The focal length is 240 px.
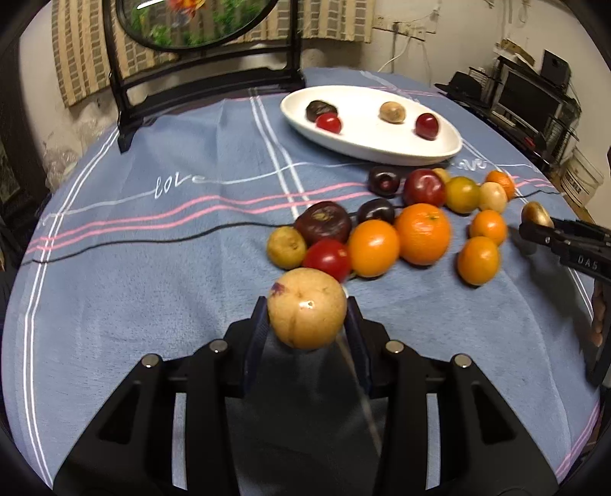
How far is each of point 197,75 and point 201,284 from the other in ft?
3.493

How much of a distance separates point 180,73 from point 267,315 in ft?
3.677

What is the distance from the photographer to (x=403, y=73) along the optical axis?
942 mm

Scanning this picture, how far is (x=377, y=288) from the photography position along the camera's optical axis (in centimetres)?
15.4

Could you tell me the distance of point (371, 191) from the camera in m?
0.211

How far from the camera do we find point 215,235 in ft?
0.568

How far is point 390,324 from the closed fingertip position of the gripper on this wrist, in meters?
0.058

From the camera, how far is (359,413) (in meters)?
0.101

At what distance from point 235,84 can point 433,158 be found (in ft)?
1.205

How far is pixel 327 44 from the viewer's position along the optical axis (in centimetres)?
79.0

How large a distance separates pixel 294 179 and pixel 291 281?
0.134m

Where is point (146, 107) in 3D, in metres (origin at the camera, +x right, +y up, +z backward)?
(-0.301, 0.255, -0.313)

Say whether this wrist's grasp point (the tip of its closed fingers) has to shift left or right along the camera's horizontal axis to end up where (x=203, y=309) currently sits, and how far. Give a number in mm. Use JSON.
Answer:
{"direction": "left", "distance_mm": 66}

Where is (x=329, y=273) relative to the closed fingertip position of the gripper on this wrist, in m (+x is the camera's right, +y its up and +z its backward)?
(0.014, 0.017, -0.004)

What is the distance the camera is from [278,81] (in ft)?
1.237

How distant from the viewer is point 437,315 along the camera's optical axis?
0.139 metres

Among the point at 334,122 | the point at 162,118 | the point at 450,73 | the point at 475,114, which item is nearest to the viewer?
the point at 334,122

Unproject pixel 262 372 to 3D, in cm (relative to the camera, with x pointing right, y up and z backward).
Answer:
(-2.4, -7.4, -11.6)

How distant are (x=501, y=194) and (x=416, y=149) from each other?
12.6 cm

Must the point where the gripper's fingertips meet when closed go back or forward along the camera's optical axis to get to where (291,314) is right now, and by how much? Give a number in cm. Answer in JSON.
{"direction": "back", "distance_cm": 3.0}

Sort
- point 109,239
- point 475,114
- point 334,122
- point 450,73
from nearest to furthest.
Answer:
point 109,239 → point 334,122 → point 475,114 → point 450,73

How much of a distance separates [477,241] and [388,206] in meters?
0.075

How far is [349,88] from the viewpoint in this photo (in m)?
0.350

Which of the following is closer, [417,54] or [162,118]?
[162,118]

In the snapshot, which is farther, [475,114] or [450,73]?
[450,73]

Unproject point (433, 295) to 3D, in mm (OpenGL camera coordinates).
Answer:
(93, -39, -149)

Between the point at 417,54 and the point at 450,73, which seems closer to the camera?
the point at 417,54
